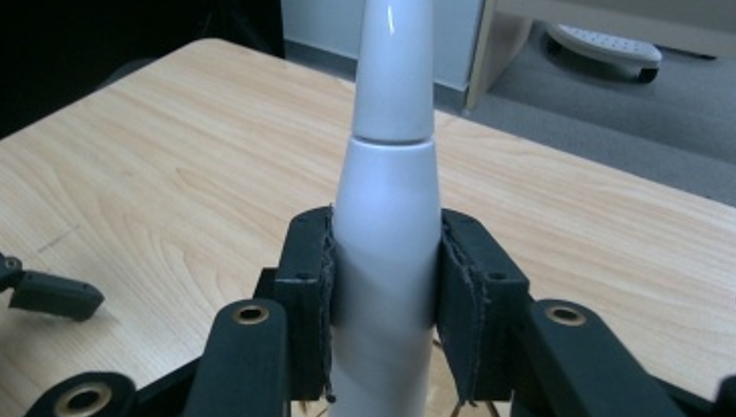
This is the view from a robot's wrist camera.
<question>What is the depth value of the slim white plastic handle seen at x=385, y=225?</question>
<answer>8.6 cm</answer>
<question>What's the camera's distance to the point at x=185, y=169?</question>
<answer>33.5 cm</answer>
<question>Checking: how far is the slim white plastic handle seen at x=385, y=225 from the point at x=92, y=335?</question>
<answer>22.6 cm</answer>
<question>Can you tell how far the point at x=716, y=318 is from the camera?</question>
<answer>25.3 cm</answer>
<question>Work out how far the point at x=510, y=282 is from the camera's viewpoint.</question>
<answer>7.3 cm</answer>
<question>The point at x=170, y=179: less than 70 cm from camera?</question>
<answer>Yes</answer>
